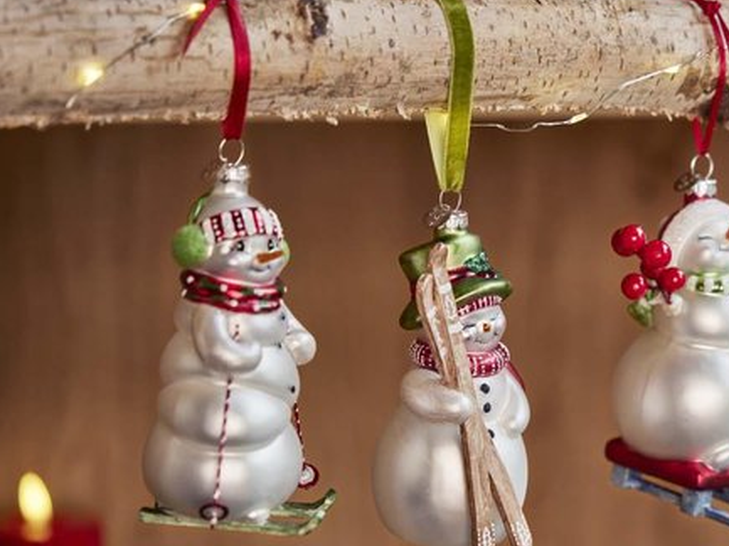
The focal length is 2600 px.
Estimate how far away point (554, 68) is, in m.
0.949
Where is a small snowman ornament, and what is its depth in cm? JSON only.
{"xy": [233, 376], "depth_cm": 89.6}
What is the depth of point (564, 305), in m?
1.358
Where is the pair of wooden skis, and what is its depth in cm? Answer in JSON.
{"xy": [472, 428], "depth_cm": 90.9}
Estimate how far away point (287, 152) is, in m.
1.272
